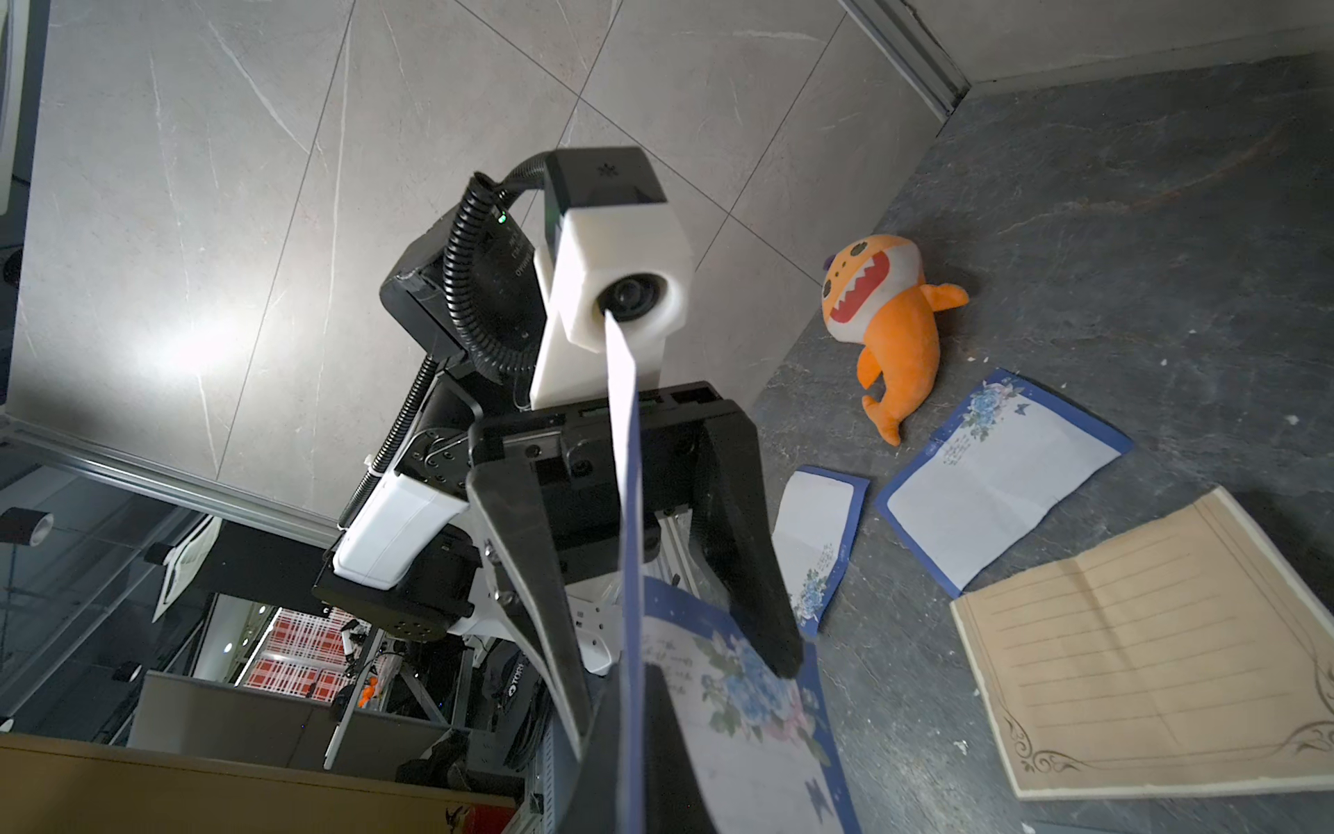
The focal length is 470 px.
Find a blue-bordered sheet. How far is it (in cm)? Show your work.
Position in the image: (995, 469)
Edge pixels: (951, 415), (1041, 520)
Apparent size = √((1041 - 951)² + (520 - 415)²) = 138 px
Real size ≈ 11.6 cm
Distance = focal length × real size / apparent size = 470 × 11.6 / 138 = 39.5 cm
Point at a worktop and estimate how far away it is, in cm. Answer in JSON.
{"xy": [1155, 253], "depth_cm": 37.0}
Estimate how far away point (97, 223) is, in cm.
54.8
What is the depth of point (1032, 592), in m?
0.356
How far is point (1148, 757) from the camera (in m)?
0.281
